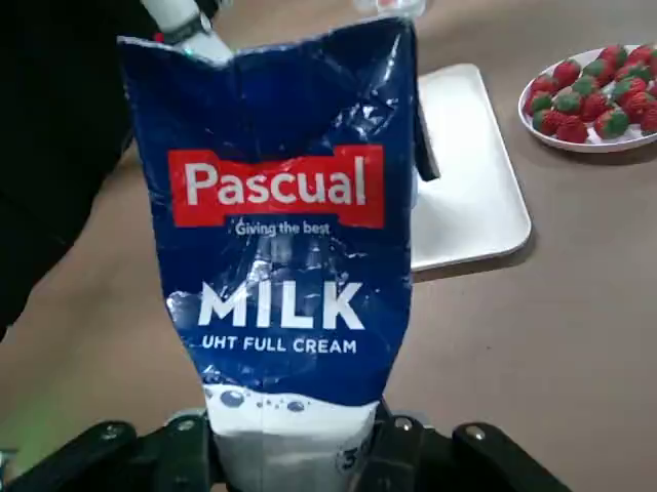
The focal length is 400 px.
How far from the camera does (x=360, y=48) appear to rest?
85 millimetres

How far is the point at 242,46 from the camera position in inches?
43.94

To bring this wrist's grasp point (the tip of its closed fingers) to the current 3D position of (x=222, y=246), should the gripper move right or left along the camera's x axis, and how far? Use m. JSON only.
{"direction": "left", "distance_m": 0.019}

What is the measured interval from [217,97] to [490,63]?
2.139 ft

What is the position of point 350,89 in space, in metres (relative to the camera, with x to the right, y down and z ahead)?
(0.005, -0.035, 0.088)

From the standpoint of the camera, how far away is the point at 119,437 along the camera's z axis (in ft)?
0.337

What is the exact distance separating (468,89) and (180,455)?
0.619m

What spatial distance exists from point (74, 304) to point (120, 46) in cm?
71.7

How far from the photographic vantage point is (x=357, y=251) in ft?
0.321

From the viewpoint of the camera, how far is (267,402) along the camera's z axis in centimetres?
10.0

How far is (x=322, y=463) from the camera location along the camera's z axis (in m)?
0.101

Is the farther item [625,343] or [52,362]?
[52,362]

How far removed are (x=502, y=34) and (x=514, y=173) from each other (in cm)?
33.1

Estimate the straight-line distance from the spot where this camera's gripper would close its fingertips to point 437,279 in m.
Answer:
0.299

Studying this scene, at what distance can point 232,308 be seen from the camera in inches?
4.00

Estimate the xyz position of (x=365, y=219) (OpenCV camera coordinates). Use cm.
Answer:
(0.9, -0.7, 9.6)

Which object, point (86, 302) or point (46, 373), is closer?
point (46, 373)

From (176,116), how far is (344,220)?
0.046 meters

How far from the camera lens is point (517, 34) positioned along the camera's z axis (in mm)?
636

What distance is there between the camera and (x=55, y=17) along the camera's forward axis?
868mm

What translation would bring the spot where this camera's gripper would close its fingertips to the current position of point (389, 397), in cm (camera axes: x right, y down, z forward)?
(6.5, 8.6, 21.7)

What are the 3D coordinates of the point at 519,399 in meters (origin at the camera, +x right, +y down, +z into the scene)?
(0.158, 0.126, 0.328)

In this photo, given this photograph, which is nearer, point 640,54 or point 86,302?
point 640,54

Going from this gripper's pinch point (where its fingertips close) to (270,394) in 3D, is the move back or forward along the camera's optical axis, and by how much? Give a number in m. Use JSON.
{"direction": "back", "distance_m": 0.056}

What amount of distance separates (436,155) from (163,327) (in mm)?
443

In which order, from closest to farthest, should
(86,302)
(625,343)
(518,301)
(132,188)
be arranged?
(625,343)
(518,301)
(86,302)
(132,188)

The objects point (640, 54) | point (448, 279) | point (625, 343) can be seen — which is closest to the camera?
point (625, 343)
